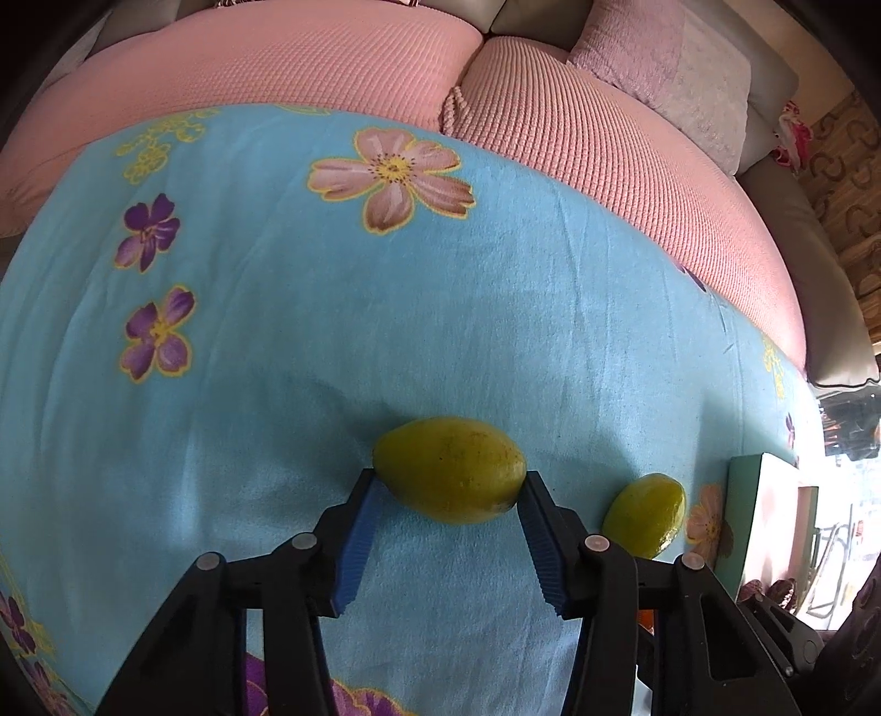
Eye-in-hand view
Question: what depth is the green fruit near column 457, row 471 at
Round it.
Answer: About 4 inches

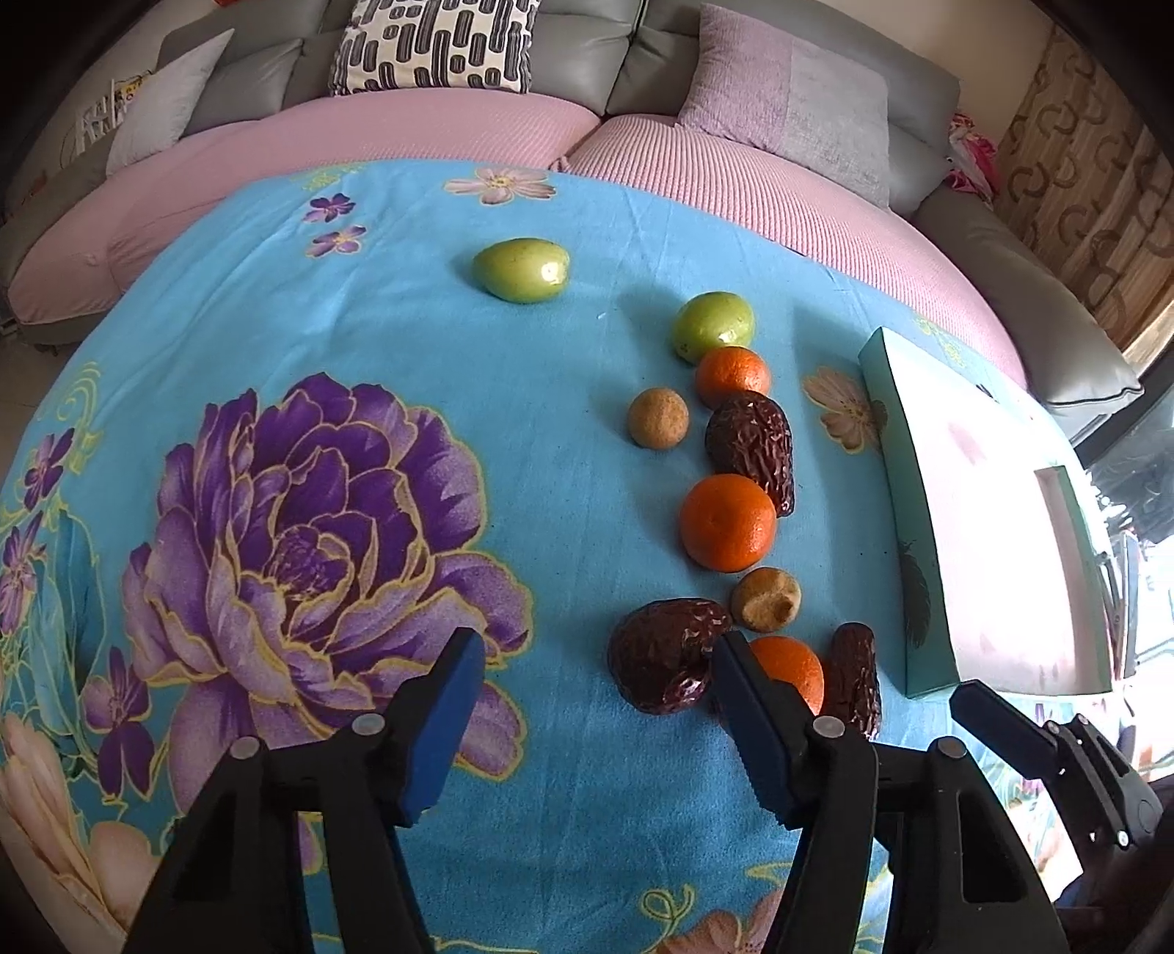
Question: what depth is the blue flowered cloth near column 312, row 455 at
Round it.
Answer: About 6 inches

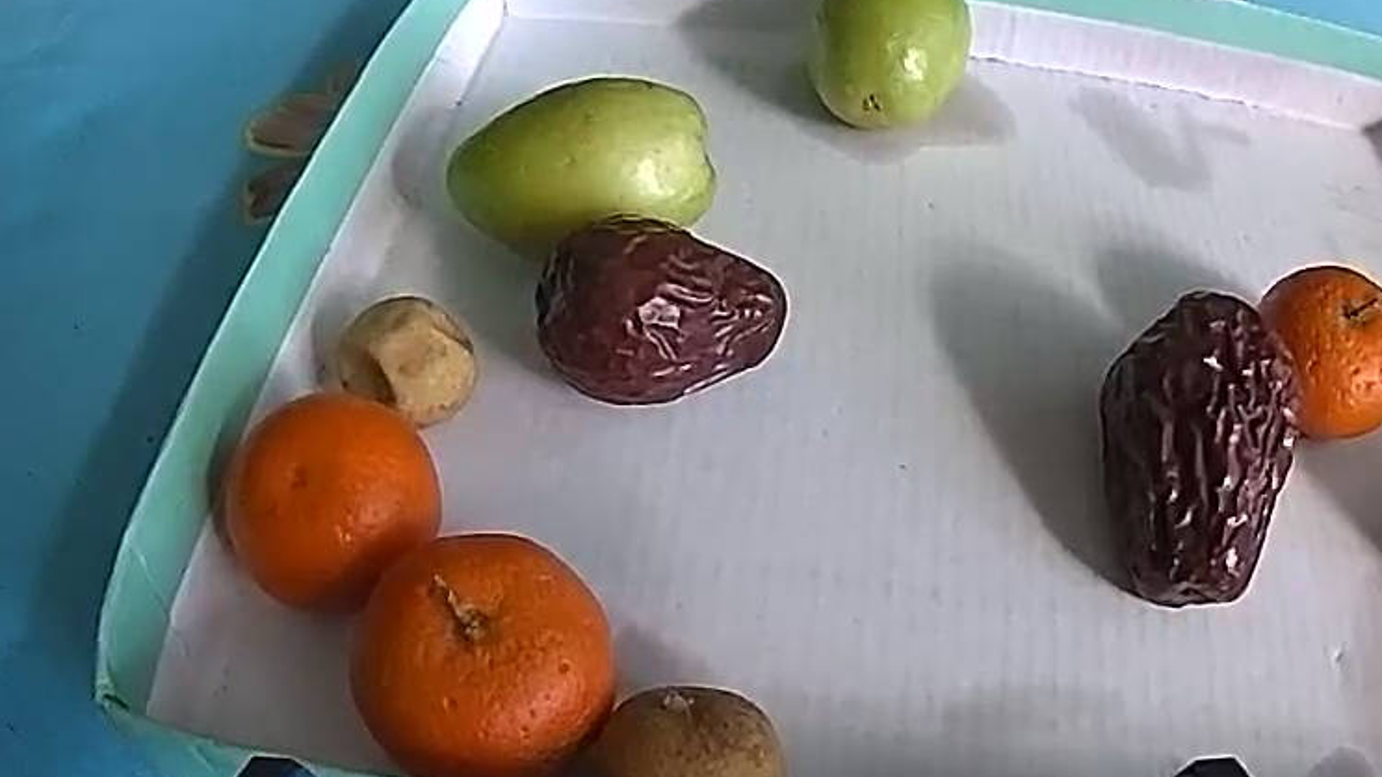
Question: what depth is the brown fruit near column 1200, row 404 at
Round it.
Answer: About 7 inches

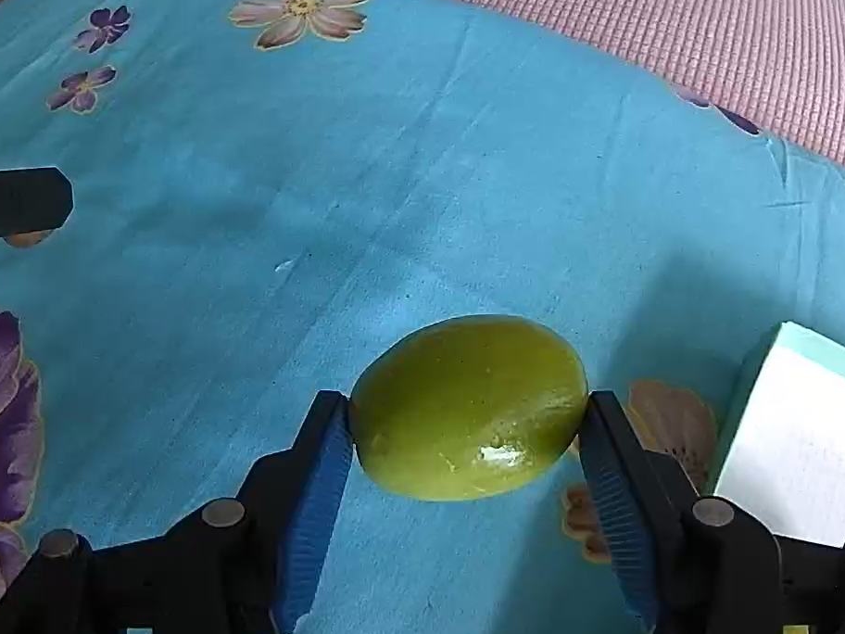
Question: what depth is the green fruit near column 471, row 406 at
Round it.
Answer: About 4 inches

